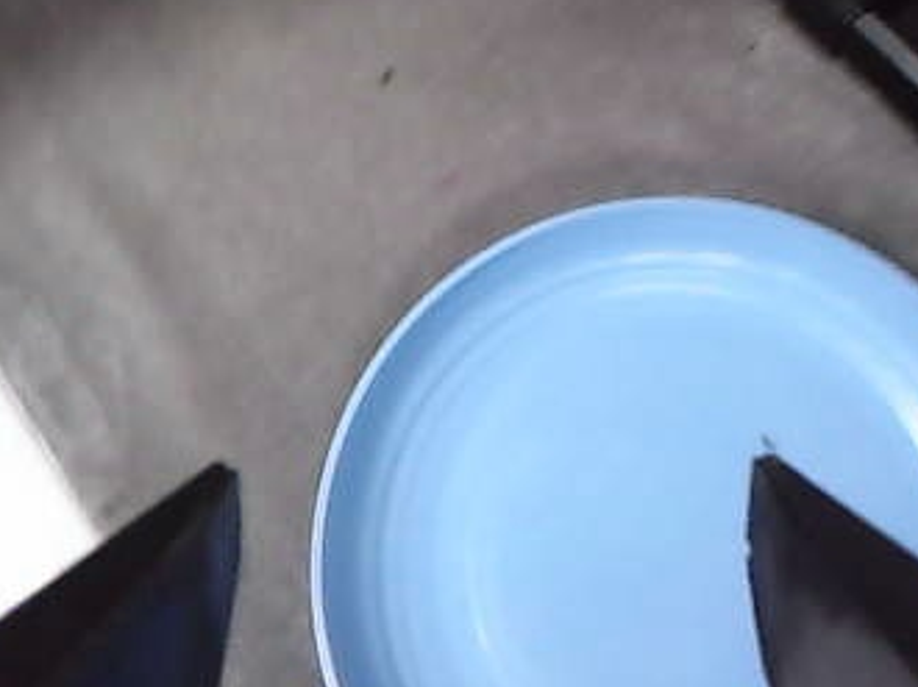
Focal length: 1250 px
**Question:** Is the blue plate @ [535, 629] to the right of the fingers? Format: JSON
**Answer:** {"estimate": true}

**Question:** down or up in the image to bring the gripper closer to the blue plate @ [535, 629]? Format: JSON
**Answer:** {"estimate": "down"}

